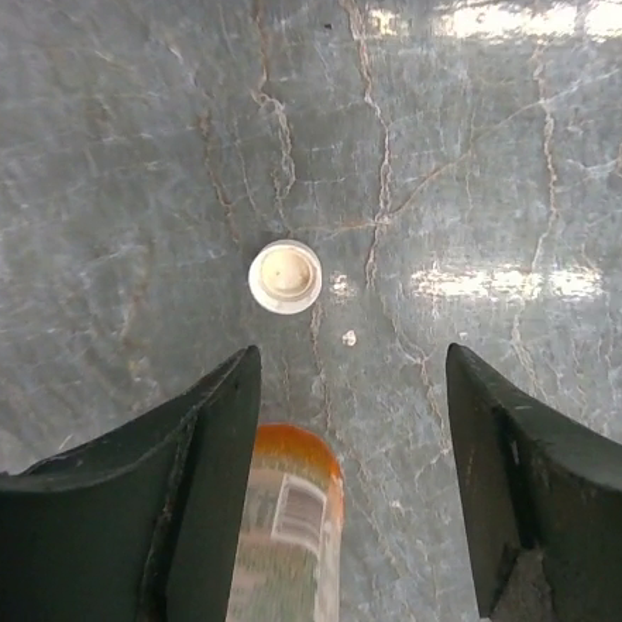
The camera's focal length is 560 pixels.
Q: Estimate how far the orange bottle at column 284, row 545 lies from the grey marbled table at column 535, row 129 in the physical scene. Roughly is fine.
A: About 19 cm
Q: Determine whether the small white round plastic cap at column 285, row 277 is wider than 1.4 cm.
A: Yes
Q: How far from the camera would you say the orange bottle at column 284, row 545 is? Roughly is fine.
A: About 20 cm
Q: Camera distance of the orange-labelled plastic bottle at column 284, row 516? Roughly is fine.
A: About 21 cm
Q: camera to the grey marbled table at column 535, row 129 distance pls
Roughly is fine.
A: About 23 cm
